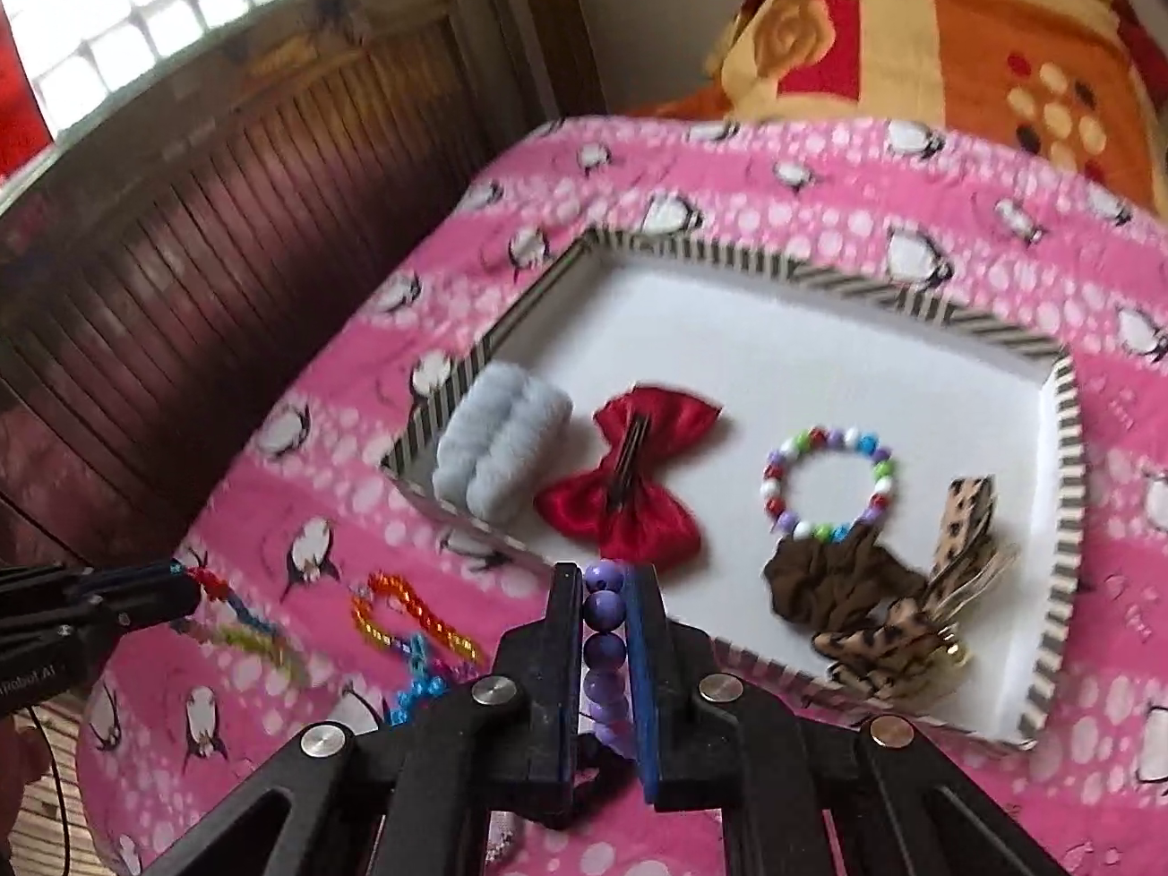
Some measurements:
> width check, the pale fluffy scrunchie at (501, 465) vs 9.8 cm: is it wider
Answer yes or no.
No
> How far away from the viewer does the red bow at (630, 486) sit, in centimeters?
Around 26.1 cm.
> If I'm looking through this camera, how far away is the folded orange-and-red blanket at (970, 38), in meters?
About 0.338 m.
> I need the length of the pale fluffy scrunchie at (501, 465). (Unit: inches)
Around 3.2 in, longest side.
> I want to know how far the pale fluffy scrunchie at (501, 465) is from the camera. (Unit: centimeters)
Close to 25.9 cm.
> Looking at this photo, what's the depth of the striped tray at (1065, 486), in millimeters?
It's roughly 194 mm from the lens.
